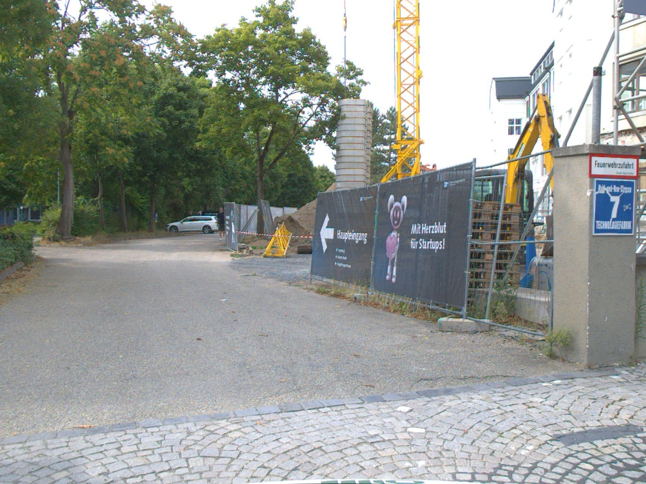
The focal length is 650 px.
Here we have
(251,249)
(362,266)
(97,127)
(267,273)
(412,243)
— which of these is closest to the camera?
(412,243)

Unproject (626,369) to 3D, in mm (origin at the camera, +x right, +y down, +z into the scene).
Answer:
(2645, 1056, 5621)

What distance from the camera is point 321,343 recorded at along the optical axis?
7.54 metres

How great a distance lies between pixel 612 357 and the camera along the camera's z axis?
5969 mm

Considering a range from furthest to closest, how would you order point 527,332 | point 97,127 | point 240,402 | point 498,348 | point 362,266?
1. point 97,127
2. point 362,266
3. point 527,332
4. point 498,348
5. point 240,402

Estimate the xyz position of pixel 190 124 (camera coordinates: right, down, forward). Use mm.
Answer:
(-8276, -6979, 40850)

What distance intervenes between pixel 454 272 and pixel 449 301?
383mm

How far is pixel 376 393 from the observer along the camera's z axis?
5418 mm

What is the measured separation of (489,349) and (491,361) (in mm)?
539

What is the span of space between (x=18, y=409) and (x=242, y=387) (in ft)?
5.73

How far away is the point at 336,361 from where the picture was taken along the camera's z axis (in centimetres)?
666

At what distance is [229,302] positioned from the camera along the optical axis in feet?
38.1

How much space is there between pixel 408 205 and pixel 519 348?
3.57 m

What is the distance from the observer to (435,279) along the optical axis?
898cm

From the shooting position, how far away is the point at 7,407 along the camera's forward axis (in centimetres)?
511

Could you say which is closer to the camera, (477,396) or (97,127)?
(477,396)

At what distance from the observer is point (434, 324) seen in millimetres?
8797

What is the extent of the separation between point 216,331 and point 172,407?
11.0 feet

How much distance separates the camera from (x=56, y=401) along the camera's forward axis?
5.28 meters

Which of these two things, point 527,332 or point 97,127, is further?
point 97,127

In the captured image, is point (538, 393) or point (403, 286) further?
point (403, 286)

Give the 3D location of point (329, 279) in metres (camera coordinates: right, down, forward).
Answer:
(0.14, 0.75, 13.61)

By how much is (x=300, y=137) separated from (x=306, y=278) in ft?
48.7
